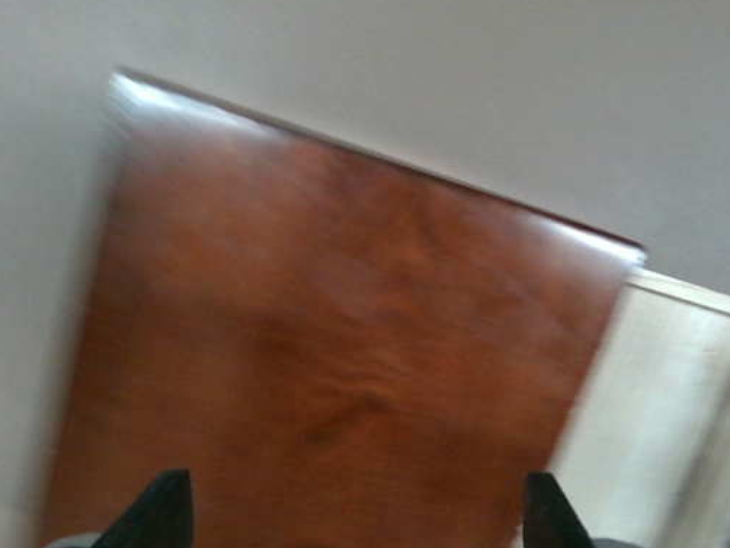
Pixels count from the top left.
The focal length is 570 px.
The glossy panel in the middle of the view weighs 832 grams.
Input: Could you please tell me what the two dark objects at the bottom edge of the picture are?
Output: Gripper fingers
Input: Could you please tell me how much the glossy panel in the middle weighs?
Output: The glossy panel weighs 832 grams.
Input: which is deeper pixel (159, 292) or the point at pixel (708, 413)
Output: point at pixel (708, 413)
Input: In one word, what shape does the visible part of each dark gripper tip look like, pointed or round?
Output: Pointed
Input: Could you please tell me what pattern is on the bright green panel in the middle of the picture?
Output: The panel in the middle is actually reddish-brown, not bright green.
